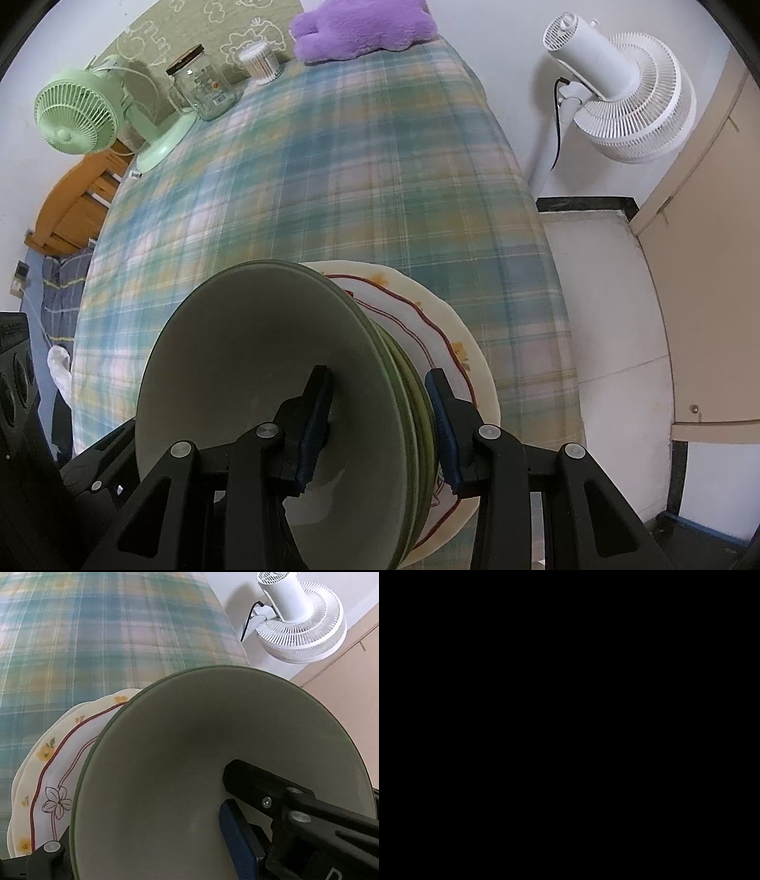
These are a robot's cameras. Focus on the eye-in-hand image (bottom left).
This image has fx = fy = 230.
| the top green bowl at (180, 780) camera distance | 10.7 cm |
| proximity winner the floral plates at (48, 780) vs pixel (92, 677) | The floral plates at (48, 780) |
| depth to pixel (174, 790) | 10.6 cm |
